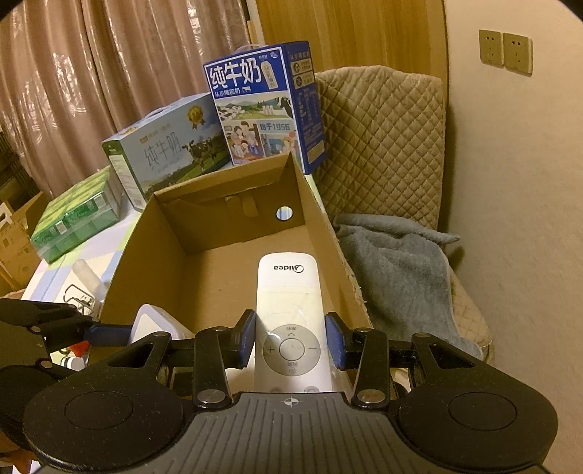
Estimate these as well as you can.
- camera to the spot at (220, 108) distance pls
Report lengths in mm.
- Approx. 555 mm
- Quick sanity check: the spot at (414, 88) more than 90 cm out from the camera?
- No
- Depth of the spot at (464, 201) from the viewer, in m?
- Approx. 0.713 m
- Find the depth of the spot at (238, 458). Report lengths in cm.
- Approx. 3.9 cm
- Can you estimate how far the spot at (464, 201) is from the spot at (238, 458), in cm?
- Approx. 88.8 cm
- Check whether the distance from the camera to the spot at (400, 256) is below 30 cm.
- No
